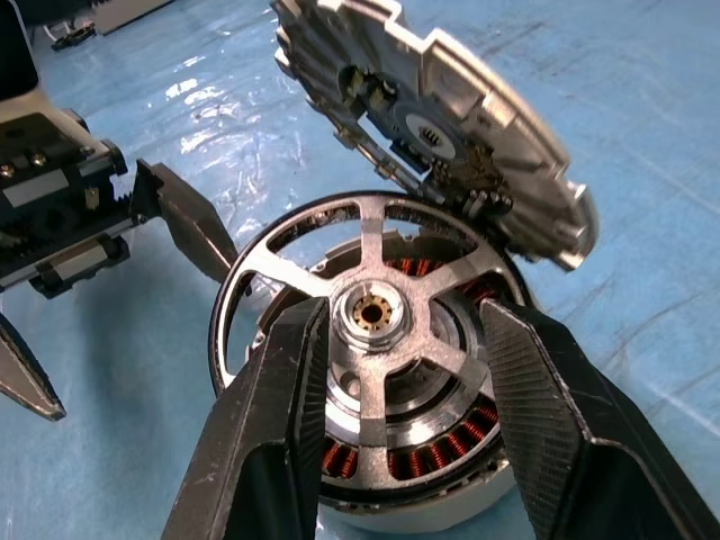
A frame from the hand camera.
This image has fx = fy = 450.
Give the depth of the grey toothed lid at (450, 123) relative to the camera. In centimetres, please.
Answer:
9.8 cm.
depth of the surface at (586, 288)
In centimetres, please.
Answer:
16.0 cm.
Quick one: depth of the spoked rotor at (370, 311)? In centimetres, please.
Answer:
12.1 cm.
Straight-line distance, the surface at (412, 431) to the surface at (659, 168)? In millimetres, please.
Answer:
166 mm.
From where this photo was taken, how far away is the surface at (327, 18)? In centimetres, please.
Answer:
9.7 cm.
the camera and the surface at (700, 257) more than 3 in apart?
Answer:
Yes.
